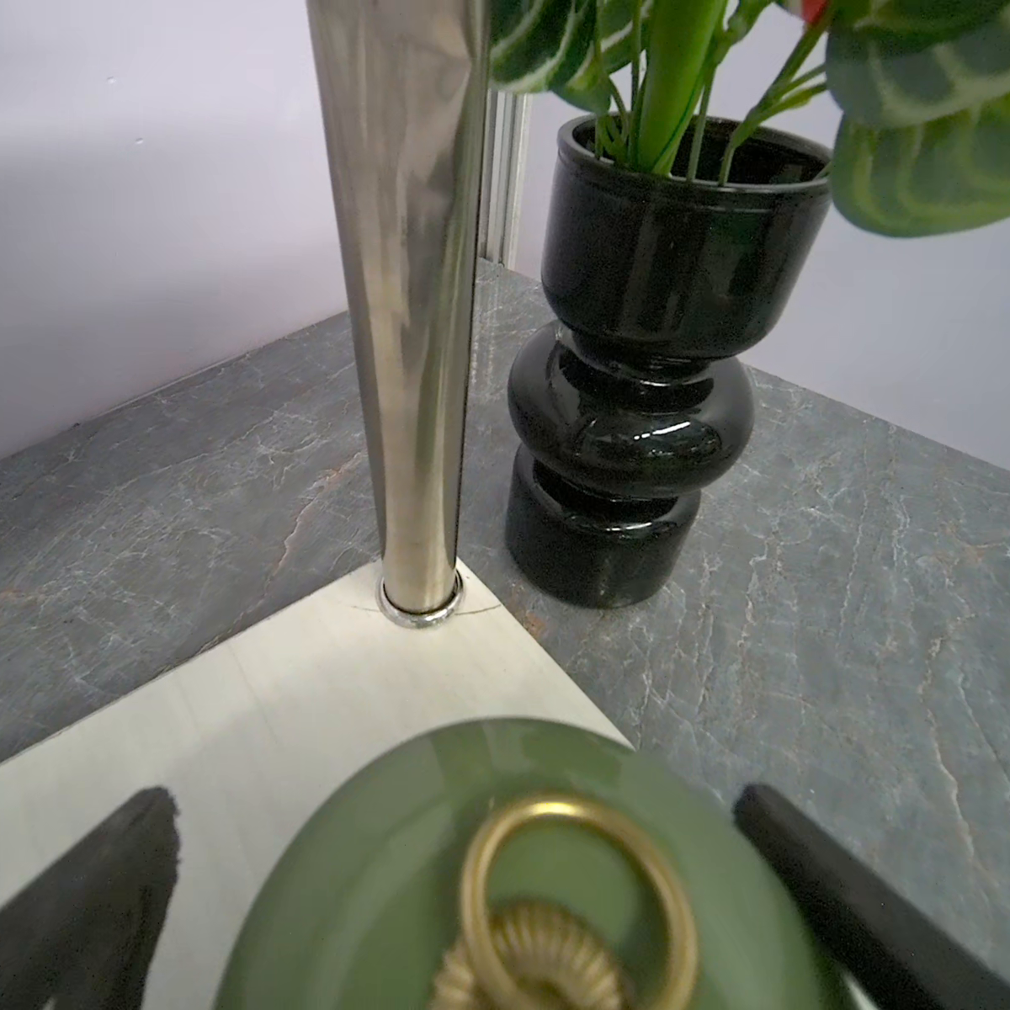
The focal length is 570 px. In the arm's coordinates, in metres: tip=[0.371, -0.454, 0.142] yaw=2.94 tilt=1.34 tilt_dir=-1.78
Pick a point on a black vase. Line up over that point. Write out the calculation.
Black vase: pixel (673, 261)
Spot straight below the gripper: (443, 818)
Offset right in the picture ≈ 0.071 m
Offset up in the picture ≈ 0.140 m
Picture right, in the arm's axes = (cos(yaw), sin(yaw)) = (cos(2.94), sin(2.94)) = (-0.980, 0.200)
Picture up, in the arm's axes = (-sin(yaw), cos(yaw)) = (-0.200, -0.980)
Move = offset right × picture right + offset up × picture up = 0.071 × (-0.980, 0.200) + 0.140 × (-0.200, -0.980) = (-0.098, -0.123) m
New position = tip + move = (0.371, -0.454) + (-0.098, -0.123) = (0.273, -0.577) m
Distance to move = √((-0.098)² + (-0.123)²) = 0.157 m
Lined up before the move (within 0.02 m)? 0.157 ≥ 0.02, so no
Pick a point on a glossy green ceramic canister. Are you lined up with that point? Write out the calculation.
Glossy green ceramic canister: pixel (348, 934)
Spot straight below the gripper: (443, 818)
Offset right in the picture ≈ -0.011 m
Offset up in the picture ≈ -0.022 m
Picture right, in the arm's axes = (cos(yaw), sin(yaw)) = (cos(2.94), sin(2.94)) = (-0.980, 0.200)
Picture up, in the arm's axes = (-sin(yaw), cos(yaw)) = (-0.200, -0.980)
Move = offset right × picture right + offset up × picture up = -0.011 × (-0.980, 0.200) + (-0.022) × (-0.200, -0.980) = (0.015, 0.019) m
New position = tip + move = (0.371, -0.454) + (0.015, 0.019) = (0.386, -0.435) m
Distance to move = √(0.015² + 0.019²) = 0.024 m
Lined up (within 0.02 m)? 0.024 ≥ 0.02, so no
